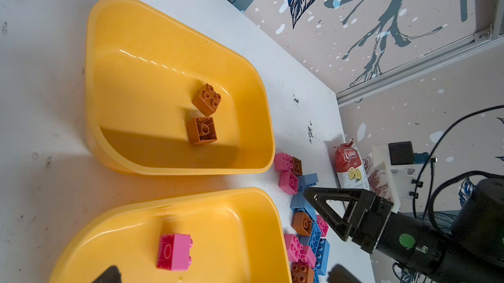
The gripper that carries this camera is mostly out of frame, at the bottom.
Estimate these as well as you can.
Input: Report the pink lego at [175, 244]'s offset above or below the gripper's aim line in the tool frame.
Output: For the arm to point straight at the pink lego at [175, 244], its up/down shift in the gripper's frame is 3.2 inches down.
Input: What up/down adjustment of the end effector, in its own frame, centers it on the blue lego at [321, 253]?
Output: The up/down move of the end effector in its own frame that lines it up with the blue lego at [321, 253] is 10.3 inches down.
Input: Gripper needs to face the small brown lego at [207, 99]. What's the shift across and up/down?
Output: Needs 0.9 inches to the left and 0.6 inches up to point at the small brown lego at [207, 99].
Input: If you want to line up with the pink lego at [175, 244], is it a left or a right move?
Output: Going by the photo, left.
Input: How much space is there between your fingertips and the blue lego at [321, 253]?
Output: My estimate: 15.5 inches.
